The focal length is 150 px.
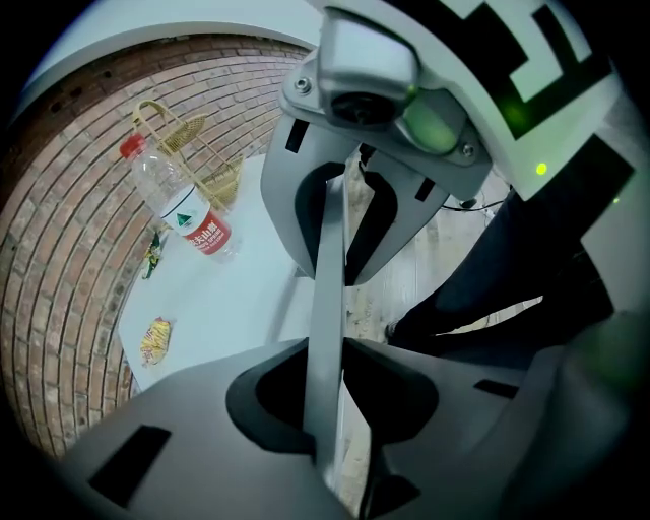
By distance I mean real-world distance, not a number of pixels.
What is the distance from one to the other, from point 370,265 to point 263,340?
15.0 centimetres

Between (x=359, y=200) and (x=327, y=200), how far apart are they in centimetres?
134.8

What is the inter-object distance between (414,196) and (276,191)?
9.2 cm

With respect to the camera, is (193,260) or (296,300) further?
(193,260)

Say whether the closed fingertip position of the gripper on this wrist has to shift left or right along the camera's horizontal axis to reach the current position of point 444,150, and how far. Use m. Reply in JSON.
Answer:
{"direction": "right", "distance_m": 0.053}

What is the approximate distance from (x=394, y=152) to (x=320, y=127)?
0.142 ft

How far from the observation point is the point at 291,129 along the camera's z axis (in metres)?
0.070

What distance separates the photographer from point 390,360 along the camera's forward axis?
0.160 ft

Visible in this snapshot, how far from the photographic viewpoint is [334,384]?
0.056 m

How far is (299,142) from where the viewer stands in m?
0.076

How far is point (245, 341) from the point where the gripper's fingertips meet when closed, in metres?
0.132

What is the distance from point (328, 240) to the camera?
95mm

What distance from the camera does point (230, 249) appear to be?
0.223 metres

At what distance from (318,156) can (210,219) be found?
0.185 metres

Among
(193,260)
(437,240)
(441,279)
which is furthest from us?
(437,240)

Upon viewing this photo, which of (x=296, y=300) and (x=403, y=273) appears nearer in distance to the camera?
(x=296, y=300)

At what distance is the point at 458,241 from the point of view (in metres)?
0.937

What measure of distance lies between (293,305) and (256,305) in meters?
0.053

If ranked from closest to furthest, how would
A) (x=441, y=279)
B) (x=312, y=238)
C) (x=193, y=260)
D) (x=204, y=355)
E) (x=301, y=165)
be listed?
1. (x=301, y=165)
2. (x=312, y=238)
3. (x=204, y=355)
4. (x=193, y=260)
5. (x=441, y=279)

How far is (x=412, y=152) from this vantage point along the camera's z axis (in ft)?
0.221

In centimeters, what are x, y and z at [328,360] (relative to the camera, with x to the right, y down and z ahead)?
(0.1, 4.3, 6.2)

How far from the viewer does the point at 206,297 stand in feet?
0.699

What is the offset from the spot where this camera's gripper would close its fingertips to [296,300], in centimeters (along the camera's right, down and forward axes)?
(-4.7, -0.7, 7.7)

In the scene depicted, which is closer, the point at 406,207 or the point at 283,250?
the point at 406,207

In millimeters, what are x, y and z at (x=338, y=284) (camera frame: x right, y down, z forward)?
(6, 12, 83)

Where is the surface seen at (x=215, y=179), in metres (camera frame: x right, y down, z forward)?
(-0.356, -0.270, 0.393)

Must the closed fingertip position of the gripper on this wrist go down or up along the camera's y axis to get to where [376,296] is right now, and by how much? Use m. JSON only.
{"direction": "down", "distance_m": 0.145}
